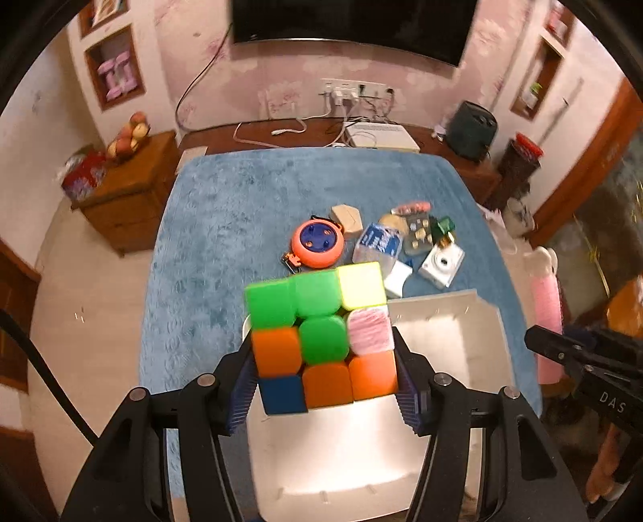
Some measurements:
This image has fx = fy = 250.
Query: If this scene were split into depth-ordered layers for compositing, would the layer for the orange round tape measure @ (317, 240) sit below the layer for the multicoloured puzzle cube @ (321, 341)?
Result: yes
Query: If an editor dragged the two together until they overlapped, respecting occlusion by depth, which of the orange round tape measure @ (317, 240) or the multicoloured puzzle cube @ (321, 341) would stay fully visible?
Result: the multicoloured puzzle cube
